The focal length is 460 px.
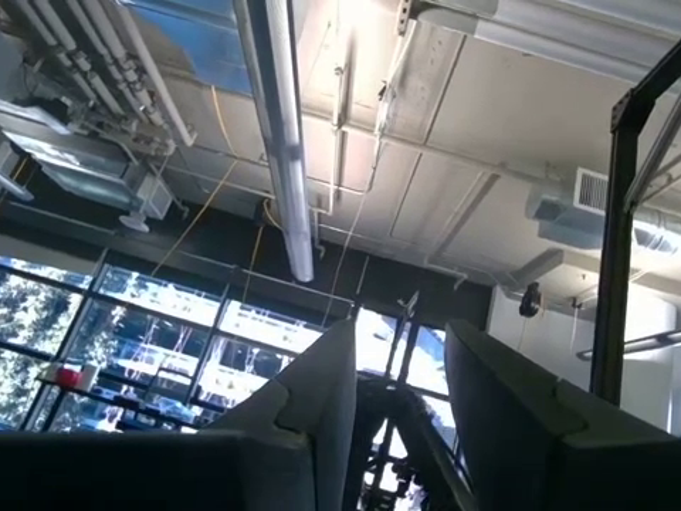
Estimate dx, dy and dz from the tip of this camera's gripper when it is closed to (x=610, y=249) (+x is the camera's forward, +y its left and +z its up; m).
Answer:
(0.615, -0.426, 0.031)

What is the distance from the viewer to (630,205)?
2.338ft

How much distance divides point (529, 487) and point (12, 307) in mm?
4707

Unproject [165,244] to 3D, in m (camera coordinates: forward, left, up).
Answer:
(4.091, 1.520, 0.091)

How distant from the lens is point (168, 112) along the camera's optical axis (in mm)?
2817

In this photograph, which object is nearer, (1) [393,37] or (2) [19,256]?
(1) [393,37]

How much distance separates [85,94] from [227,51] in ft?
3.453

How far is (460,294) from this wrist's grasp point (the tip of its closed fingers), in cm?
410.6

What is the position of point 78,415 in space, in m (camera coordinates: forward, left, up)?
(3.570, 1.985, -1.216)

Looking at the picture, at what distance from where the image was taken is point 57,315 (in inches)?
152.46

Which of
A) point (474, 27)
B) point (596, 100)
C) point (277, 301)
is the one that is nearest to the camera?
point (474, 27)

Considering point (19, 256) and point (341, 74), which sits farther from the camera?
point (19, 256)

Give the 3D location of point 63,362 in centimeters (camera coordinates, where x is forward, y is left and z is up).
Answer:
(375.1, 220.3, -85.5)

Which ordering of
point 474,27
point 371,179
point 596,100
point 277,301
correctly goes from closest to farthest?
point 474,27 < point 596,100 < point 371,179 < point 277,301

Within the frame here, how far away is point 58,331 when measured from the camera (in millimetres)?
3836

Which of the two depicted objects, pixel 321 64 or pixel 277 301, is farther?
pixel 277 301

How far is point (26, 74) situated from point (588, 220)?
131.19 inches

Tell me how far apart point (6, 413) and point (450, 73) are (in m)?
4.006

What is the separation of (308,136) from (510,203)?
1.387 m

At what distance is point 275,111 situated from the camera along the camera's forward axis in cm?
205.9

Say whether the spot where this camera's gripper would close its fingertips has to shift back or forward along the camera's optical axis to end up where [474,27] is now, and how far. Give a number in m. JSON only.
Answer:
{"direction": "forward", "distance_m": 1.487}

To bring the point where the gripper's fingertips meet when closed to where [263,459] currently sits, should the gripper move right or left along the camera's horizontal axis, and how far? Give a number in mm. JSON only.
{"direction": "left", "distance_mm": 23}

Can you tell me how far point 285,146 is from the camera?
229.8 centimetres

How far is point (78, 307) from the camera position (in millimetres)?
3901

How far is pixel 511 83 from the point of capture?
219.8 cm

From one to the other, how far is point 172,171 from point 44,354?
5.857 feet

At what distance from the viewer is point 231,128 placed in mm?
3067
